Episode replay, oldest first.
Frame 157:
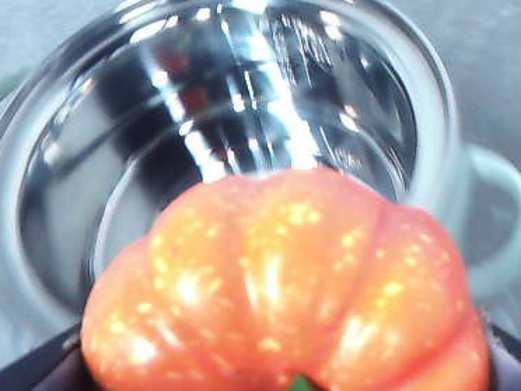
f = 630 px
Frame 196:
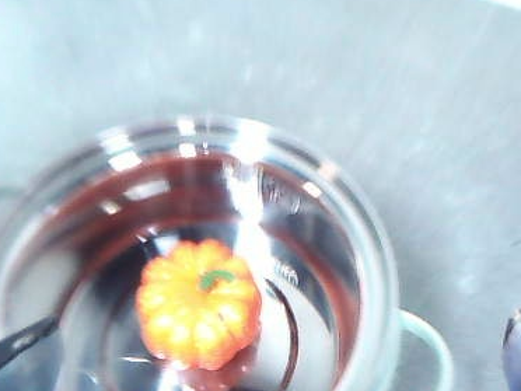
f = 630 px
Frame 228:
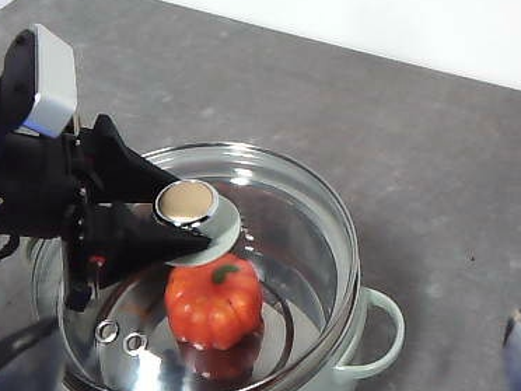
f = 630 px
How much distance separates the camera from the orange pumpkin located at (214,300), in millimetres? It's 482 millimeters away.
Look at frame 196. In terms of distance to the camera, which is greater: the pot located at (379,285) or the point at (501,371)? The point at (501,371) is further.
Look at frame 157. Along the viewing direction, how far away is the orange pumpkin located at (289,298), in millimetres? Approximately 106 millimeters.
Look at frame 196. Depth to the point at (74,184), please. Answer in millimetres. I'd estimate 403 millimeters.
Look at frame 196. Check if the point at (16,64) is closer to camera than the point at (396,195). no
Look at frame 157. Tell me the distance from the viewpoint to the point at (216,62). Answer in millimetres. The camera is 398 millimeters from the point at (216,62).
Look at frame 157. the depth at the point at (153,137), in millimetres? Depth: 418 millimeters.
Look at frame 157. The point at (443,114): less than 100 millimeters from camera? no
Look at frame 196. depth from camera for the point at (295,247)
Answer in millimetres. Maybe 447 millimeters.
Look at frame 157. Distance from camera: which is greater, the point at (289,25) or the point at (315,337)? I think the point at (289,25).
